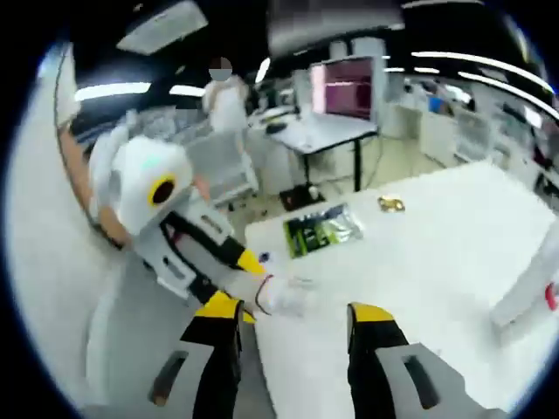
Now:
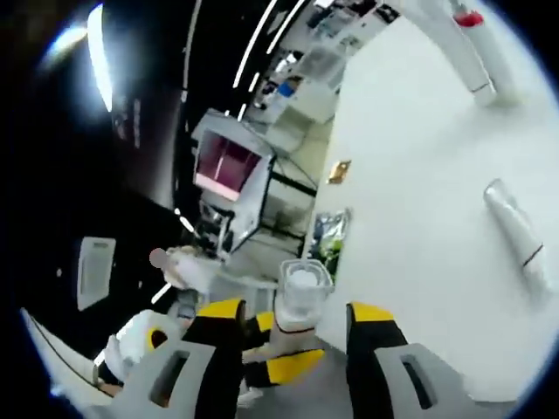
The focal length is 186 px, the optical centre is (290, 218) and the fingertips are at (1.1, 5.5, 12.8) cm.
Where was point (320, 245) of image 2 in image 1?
[322, 222]
